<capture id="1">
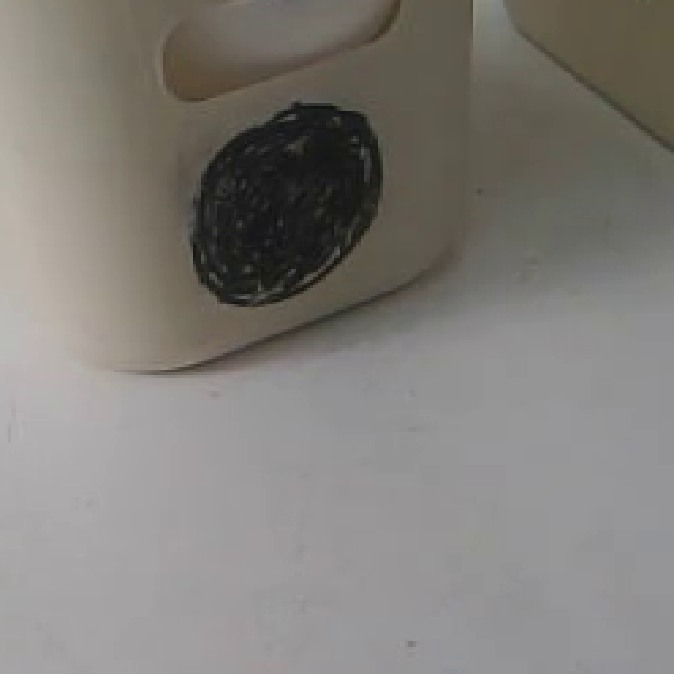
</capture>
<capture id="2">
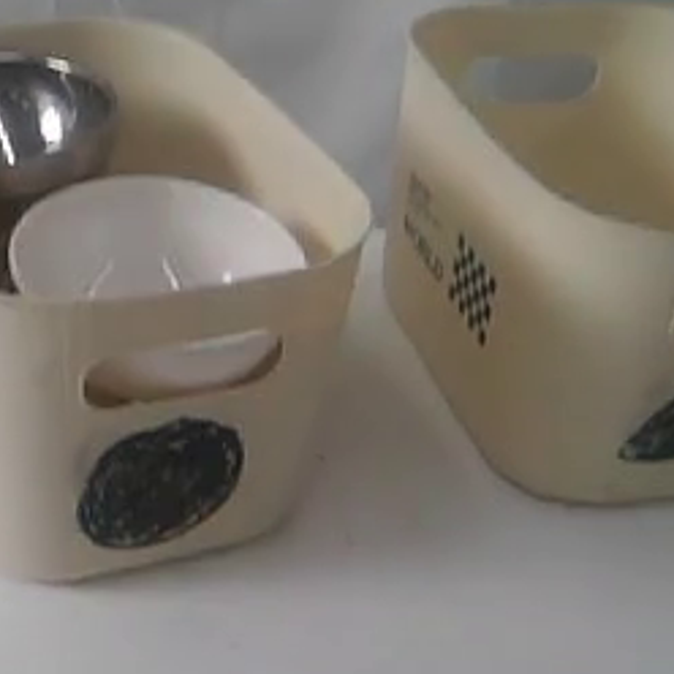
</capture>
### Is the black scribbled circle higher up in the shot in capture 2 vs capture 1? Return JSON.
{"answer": "no"}

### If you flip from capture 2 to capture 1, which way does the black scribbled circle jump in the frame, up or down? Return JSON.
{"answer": "up"}

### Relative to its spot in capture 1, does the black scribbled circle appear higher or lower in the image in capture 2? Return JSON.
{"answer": "lower"}

